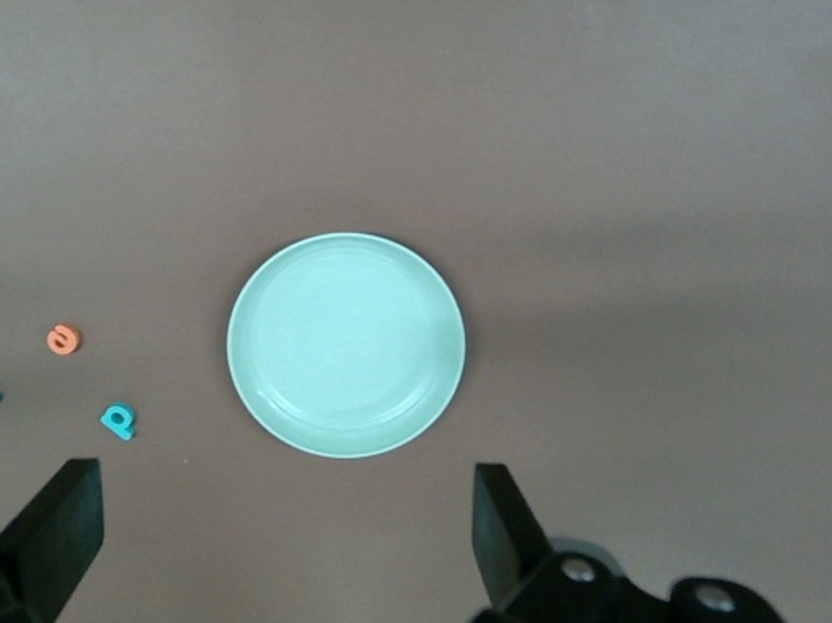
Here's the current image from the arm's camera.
Input: What's the depth of the mint-green plate in this frame? Use centimeters. Use a full sentence.
Output: The mint-green plate lies at roughly 54.8 centimeters from the camera.
Input: 8.8 centimeters wide hole, the mint-green plate pass or not
True or false?
Output: false
